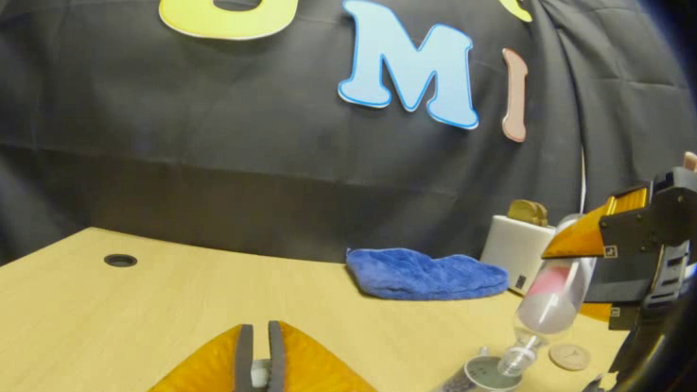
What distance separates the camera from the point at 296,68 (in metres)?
0.566

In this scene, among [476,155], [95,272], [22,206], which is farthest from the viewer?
[476,155]

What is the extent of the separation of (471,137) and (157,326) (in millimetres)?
769

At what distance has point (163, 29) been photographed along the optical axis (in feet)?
1.420

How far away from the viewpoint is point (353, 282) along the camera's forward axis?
0.548m

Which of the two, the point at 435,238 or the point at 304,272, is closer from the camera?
the point at 304,272

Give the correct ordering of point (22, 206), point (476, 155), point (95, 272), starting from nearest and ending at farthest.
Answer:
point (95, 272) → point (22, 206) → point (476, 155)

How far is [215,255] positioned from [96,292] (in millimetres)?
277

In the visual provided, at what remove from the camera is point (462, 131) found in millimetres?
705

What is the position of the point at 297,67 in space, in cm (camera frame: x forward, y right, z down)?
(56.7, -8.9, -30.1)

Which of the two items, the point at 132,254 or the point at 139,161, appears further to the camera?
the point at 139,161

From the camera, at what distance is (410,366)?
28.5 cm

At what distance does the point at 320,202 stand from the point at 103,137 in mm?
464

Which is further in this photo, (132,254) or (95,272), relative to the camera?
(132,254)

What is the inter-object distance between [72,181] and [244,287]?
17.35 inches

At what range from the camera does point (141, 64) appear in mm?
430

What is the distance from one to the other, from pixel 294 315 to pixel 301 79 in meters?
0.494

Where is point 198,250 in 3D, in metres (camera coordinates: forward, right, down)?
(0.531, -0.290, 0.126)

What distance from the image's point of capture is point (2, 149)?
306 mm

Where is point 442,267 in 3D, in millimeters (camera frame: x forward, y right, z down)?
(629, 214, 173)

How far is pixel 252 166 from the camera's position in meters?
0.550

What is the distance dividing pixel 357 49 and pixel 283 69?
0.593 feet

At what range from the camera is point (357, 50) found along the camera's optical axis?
606 mm
